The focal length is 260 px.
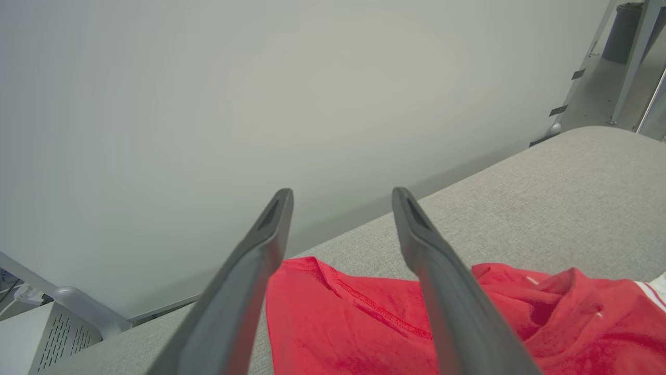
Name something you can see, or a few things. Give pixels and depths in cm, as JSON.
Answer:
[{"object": "red cloth", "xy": [354, 323], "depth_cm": 23.6}]

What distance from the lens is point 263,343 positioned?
0.756 feet

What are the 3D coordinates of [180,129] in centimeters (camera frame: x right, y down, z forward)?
(-21.3, -6.9, 35.5)

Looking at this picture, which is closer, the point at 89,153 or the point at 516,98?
the point at 89,153

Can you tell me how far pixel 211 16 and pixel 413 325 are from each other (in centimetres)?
38.9

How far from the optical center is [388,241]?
319mm

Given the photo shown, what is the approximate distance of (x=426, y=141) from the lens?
501 millimetres

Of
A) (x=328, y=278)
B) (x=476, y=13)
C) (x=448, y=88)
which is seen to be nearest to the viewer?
(x=328, y=278)

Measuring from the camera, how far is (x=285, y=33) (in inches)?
12.57

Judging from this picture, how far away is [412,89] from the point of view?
16.62 inches

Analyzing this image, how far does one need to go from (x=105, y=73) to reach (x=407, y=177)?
0.514m

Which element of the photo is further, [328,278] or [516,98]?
[516,98]

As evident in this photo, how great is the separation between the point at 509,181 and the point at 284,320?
1.244ft

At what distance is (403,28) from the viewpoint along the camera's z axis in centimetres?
35.8

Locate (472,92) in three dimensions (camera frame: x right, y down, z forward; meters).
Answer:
(0.258, -0.158, 0.461)

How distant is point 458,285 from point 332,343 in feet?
0.672

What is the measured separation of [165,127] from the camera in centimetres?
34.7

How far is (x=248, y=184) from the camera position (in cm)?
44.3
